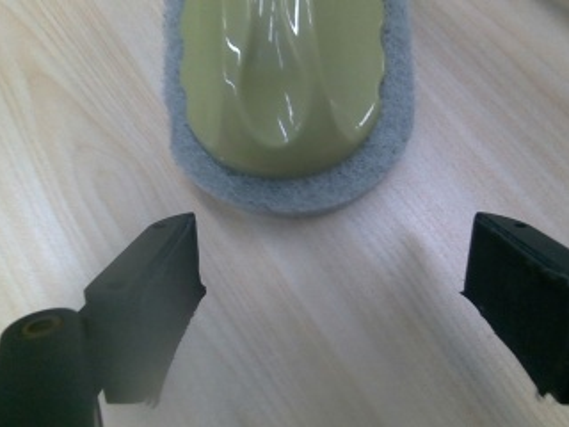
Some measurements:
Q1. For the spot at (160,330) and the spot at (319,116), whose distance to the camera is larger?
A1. From the camera's viewpoint, the farther of the spot at (160,330) and the spot at (319,116) is the spot at (319,116).

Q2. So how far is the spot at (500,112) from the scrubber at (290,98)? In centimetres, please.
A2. The vector from the spot at (500,112) to the scrubber at (290,98) has a length of 8.5 cm.

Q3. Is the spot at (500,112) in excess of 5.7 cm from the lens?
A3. yes

